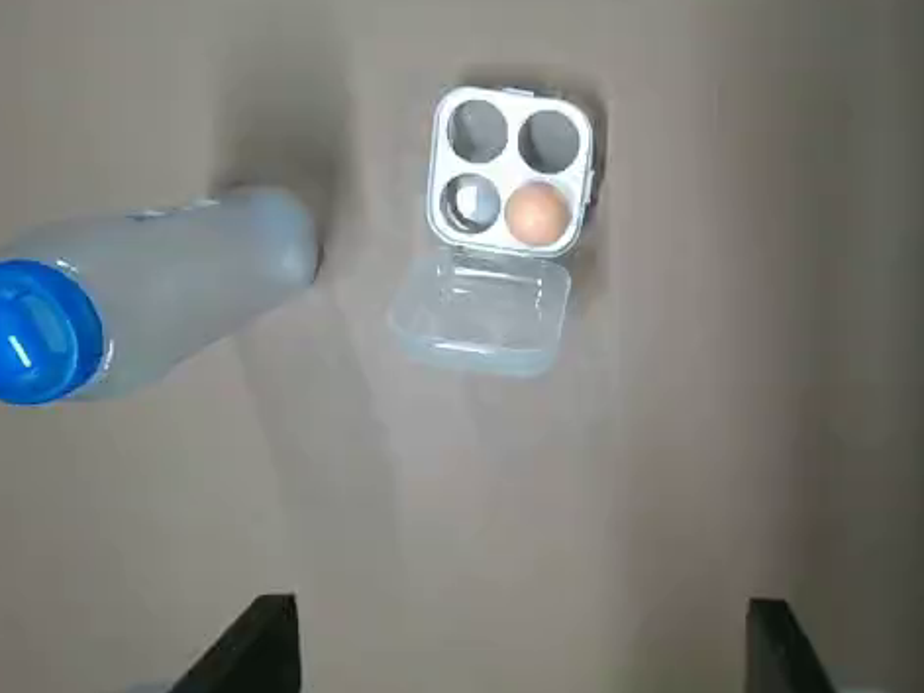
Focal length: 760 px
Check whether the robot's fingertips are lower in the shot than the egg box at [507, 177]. yes
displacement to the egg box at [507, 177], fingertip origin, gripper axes left 3.8 cm / up 12.6 cm / forward 35.7 cm
